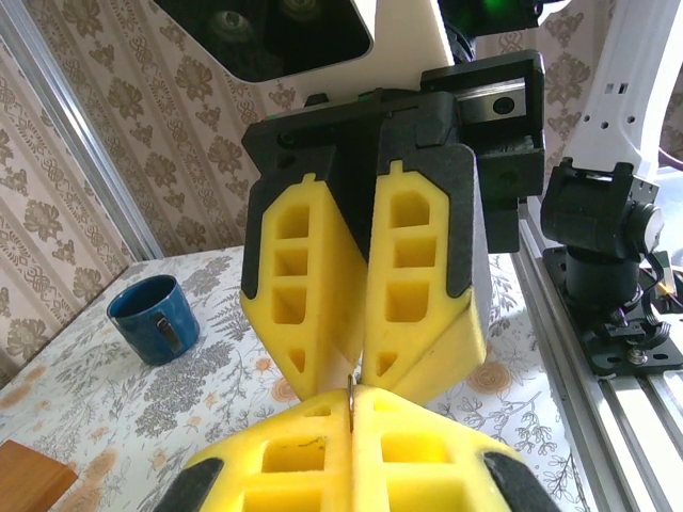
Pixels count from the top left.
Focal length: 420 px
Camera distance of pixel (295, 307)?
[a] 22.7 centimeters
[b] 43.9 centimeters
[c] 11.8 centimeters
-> [c]
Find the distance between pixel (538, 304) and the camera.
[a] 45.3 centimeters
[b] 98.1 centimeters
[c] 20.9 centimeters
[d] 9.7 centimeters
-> [a]
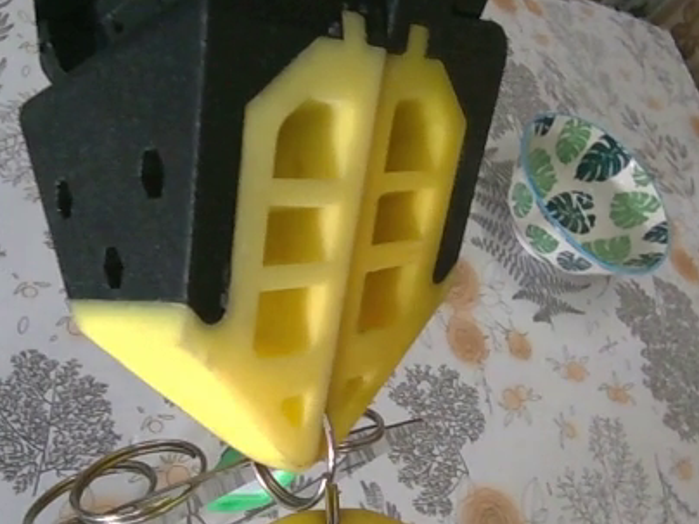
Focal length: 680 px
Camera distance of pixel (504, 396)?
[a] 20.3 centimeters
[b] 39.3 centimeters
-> [b]
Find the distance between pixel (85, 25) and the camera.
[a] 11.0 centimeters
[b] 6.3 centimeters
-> [a]
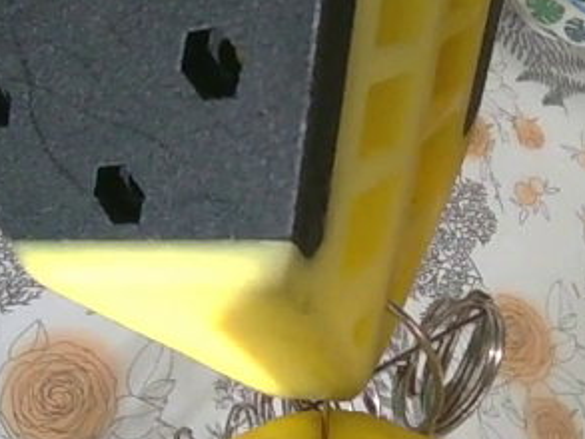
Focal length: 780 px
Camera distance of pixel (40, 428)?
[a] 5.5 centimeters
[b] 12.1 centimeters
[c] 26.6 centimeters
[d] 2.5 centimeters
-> [c]
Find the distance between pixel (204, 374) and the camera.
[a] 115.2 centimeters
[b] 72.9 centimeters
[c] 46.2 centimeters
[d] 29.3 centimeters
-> [d]
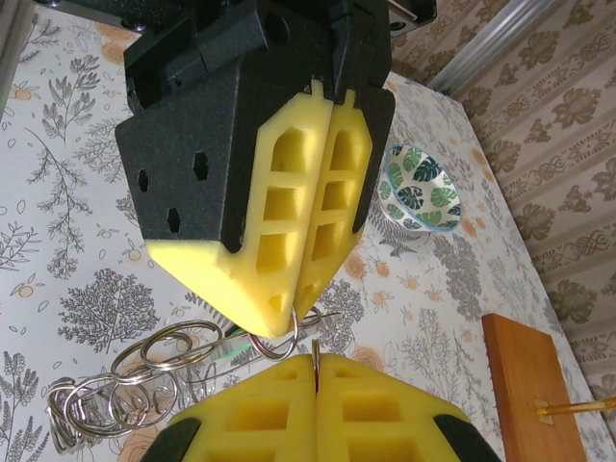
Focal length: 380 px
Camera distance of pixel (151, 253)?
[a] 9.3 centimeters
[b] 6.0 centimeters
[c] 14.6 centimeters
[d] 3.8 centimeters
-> [a]
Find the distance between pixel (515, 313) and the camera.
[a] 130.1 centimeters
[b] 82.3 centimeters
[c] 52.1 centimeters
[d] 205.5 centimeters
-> [c]
